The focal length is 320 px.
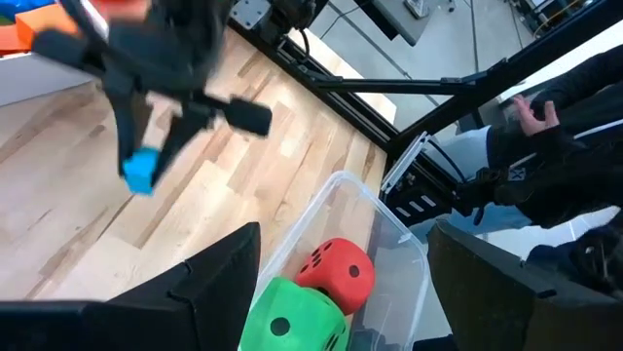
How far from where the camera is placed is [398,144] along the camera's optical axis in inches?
27.64

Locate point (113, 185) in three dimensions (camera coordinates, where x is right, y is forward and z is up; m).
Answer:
(-0.243, 0.378, -0.009)

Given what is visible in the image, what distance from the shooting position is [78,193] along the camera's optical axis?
354 millimetres

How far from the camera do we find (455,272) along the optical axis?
0.281ft

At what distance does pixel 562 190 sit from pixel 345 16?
2.314 meters

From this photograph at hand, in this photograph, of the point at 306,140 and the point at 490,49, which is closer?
the point at 306,140

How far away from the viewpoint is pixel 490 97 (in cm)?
55.6

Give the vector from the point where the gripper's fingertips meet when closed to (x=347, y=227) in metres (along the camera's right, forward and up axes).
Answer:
(0.047, 0.439, -0.066)

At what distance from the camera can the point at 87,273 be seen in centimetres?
33.0

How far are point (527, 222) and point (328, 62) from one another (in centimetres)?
60.2

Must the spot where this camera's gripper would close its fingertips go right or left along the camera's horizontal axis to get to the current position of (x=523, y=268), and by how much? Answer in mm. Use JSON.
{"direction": "right", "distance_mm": 36}

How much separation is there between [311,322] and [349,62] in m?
2.215

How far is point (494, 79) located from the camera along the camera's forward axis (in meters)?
0.533

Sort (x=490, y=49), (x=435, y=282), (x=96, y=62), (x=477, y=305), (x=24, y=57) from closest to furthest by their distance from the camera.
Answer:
(x=477, y=305) < (x=435, y=282) < (x=96, y=62) < (x=24, y=57) < (x=490, y=49)

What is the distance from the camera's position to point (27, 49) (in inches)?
13.87

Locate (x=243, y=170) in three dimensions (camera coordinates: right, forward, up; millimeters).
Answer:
(-110, 492, 13)

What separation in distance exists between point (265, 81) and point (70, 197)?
0.369m

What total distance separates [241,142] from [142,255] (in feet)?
0.734

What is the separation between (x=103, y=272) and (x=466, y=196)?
0.752 meters

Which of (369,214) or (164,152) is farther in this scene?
(369,214)

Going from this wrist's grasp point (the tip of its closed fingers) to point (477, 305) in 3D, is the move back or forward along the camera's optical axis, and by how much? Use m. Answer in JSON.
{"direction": "back", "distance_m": 0.033}

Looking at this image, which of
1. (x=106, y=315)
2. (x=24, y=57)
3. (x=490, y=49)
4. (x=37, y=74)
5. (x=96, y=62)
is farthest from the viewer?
(x=490, y=49)

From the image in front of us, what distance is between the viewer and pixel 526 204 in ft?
2.333

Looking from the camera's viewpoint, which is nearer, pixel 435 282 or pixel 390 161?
pixel 435 282

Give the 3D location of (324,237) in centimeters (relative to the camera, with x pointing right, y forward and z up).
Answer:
(1.7, 52.5, -9.8)

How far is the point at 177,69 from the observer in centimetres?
23.3

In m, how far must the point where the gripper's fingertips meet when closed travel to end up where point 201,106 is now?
0.204
